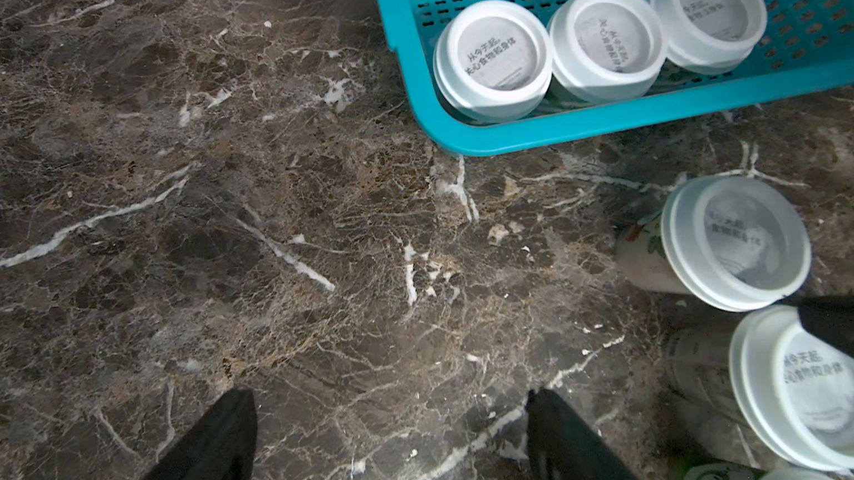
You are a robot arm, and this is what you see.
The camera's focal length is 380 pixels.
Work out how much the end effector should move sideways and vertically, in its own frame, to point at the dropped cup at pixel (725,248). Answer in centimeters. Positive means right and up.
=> (18.8, -3.3)
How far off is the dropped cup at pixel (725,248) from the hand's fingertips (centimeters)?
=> 22.2
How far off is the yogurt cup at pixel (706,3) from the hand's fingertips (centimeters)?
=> 31.3
